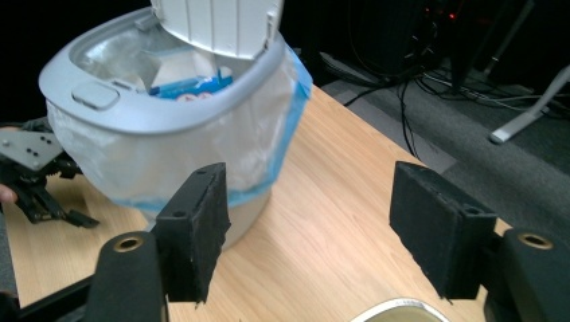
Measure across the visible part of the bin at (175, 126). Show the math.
Actual size ≈ 22.3 cm
Edge pixels: (61, 50), (289, 138)
Size in the image = √((289 − 61)² + (138 − 50)²) = 244 px
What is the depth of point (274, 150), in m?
0.291
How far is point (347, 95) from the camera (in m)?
1.750
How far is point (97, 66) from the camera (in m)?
0.289
